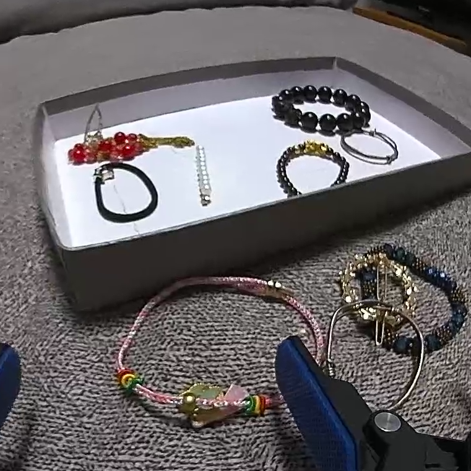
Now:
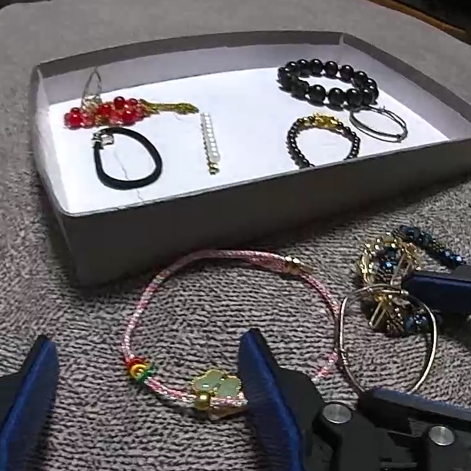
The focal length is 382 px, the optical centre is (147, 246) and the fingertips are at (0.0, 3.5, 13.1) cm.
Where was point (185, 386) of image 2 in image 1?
[171, 399]
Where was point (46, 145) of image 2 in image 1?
[50, 181]
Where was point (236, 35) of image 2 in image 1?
[232, 66]
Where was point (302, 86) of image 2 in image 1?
[295, 114]
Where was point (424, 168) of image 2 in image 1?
[410, 188]
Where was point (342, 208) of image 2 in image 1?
[327, 232]
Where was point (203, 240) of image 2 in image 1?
[193, 268]
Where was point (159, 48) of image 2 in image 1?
[158, 83]
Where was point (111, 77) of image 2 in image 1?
[112, 112]
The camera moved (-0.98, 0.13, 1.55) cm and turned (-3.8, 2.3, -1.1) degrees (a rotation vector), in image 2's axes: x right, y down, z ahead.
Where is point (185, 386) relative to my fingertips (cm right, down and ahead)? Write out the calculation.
Match in image 1: (171, 399)
Lens distortion: small
With the camera's turn undone = (171, 399) rotated by (3.8, -2.3, 1.1) degrees = (153, 370)
Disparity in x = 153 - 185 = -32 px
Pixels from centre = 153 - 147 = 6 px
Depth = (focal length * move right - pixels from centre * move ahead) / disparity = (382 * (-0.98) - 6 * 1.55) / (-32) = (-374.36 - 9.3) / (-32) = -383.66 / (-32) = 12.0 cm
Right of the camera: about 1.2 cm
Down from the camera: about 4.7 cm
Offset = (right, down, depth) - fingertips = (1.2, 4.7, 12.0) - (0.0, 3.5, 13.1) = (1.2, 1.2, -1.1) cm
Between the fingers? yes
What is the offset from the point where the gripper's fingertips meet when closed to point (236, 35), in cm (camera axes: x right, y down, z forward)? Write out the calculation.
Match in image 1: (232, 66)
Lens distortion: too large to triangulate
Estimated depth: about 27.5 cm
Right of the camera: about 7.3 cm
Down from the camera: about -17.4 cm
Offset = (right, down, depth) - fingertips = (7.3, -17.4, 27.5) - (0.0, 3.5, 13.1) = (7.3, -20.9, 14.4) cm
Between the fingers? no
